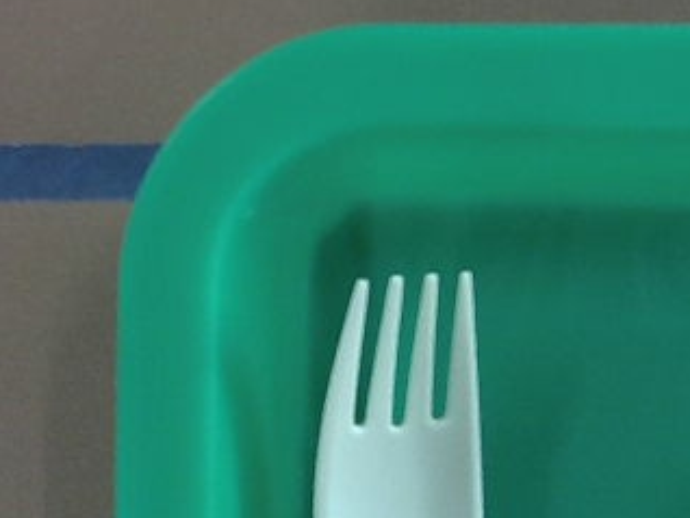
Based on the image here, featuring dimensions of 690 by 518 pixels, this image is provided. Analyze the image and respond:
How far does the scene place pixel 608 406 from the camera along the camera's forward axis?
0.169 m

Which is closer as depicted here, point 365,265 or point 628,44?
point 628,44

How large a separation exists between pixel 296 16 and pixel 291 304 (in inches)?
1.95

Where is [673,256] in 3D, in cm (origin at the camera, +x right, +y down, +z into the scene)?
(5.5, 0.0, 16.7)

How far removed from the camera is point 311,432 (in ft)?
0.546

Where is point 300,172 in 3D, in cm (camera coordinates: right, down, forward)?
(-0.6, -1.3, 14.5)

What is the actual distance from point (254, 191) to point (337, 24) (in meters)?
0.045

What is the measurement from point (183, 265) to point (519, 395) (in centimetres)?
6.3

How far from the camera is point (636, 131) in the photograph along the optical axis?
13.7 cm

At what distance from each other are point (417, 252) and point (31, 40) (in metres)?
0.076

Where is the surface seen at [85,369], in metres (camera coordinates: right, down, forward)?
(-0.045, 0.019, 0.175)

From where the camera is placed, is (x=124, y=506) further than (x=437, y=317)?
No

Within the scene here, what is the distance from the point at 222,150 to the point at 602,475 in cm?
8.4

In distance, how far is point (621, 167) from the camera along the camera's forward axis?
15.2 centimetres

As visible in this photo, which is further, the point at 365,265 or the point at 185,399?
the point at 365,265

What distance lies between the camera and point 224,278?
14.2 centimetres

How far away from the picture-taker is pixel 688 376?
0.552 ft

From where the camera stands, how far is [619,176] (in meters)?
0.156

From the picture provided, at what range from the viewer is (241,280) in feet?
0.482

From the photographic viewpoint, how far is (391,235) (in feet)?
0.554
